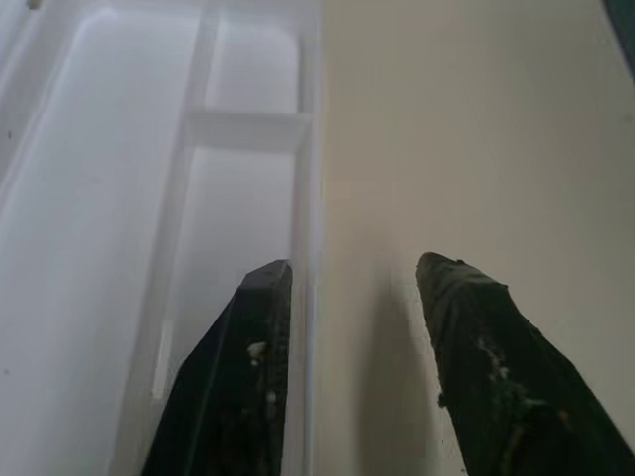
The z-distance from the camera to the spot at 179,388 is 64mm.
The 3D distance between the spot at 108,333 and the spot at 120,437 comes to 25mm.
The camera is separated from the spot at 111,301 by 107mm.
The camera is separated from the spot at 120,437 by 93mm.
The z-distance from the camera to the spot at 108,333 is 104mm.
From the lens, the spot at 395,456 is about 97mm away.
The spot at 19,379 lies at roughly 98mm from the camera.
